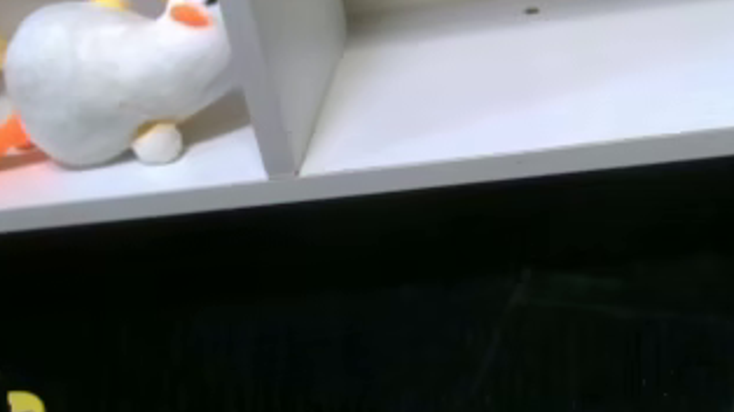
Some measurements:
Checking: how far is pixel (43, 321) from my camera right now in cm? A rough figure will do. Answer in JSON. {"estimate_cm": 43}
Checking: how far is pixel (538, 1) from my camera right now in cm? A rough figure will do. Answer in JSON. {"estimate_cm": 45}
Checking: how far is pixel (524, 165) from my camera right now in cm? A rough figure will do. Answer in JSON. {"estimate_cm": 30}
